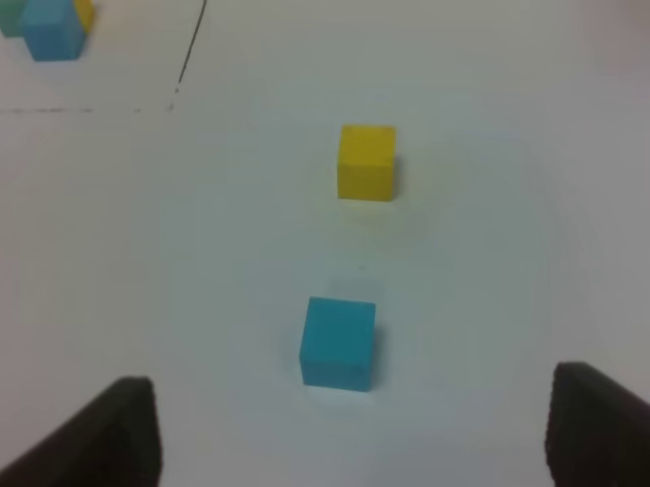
Give the depth of the sky-blue cube @ (x=337, y=342) relative to the camera.
[A] 65.3cm
[B] 34.1cm
Answer:
B
Give the depth of the yellow cube @ (x=366, y=161) relative to the camera.
[A] 66.1cm
[B] 101.9cm
[C] 42.9cm
Answer:
C
Give the depth of the point at (x=331, y=388) relative to the camera.
[A] 63.7cm
[B] 111.7cm
[C] 36.3cm
Answer:
C
Give the depth of the point at (x=262, y=272) relative to the camera.
[A] 41.8cm
[B] 12.0cm
[C] 22.4cm
Answer:
A
Give the depth of the point at (x=175, y=333) relative to the camera.
[A] 18.4cm
[B] 39.0cm
Answer:
B
Give the depth of the point at (x=103, y=459) relative to the camera.
[A] 22.8cm
[B] 35.6cm
[C] 9.4cm
[D] 14.6cm
Answer:
C
Report the point-to-point distance between the sky-blue cube @ (x=337, y=342) and the yellow cube @ (x=366, y=161).
[A] 6.9cm
[B] 1.6cm
[C] 3.3cm
[D] 14.5cm
Answer:
D
